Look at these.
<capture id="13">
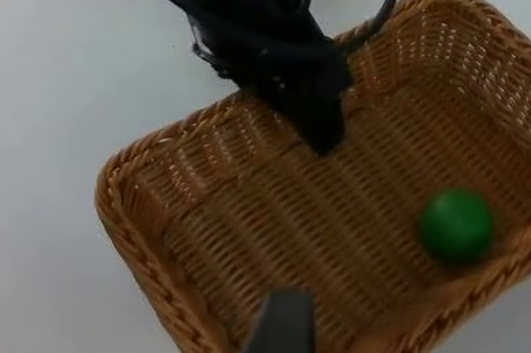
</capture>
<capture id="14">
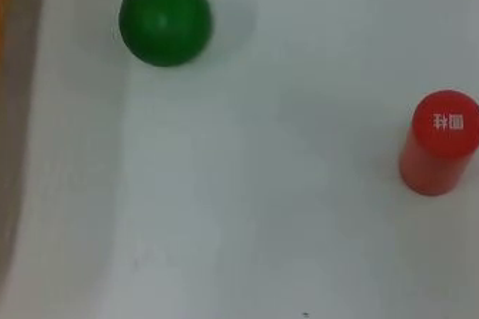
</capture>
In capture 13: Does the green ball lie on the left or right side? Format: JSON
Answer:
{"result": "right"}
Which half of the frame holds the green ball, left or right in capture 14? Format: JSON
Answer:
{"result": "left"}
